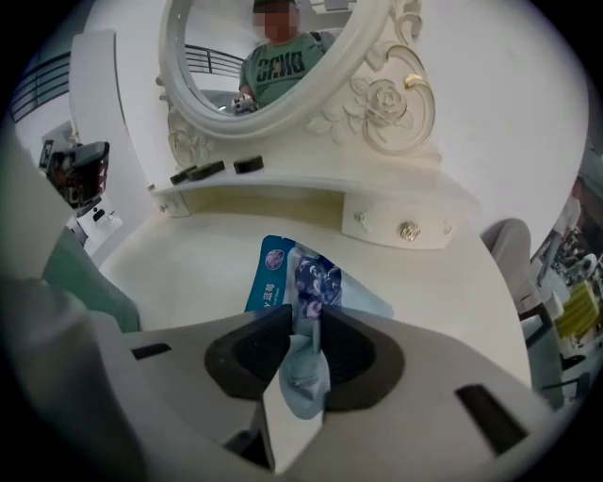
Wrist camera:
How far apart, point to point, are pixel column 275, row 132 and pixel column 285, row 212, in inches?
Approx. 6.3 inches

How do pixel column 225, row 232 and pixel column 380, row 136 compare, which is closer to the camera?
Pixel column 380, row 136

How far is pixel column 207, row 212 to pixel column 372, row 216, in inches?
Approx. 14.8 inches

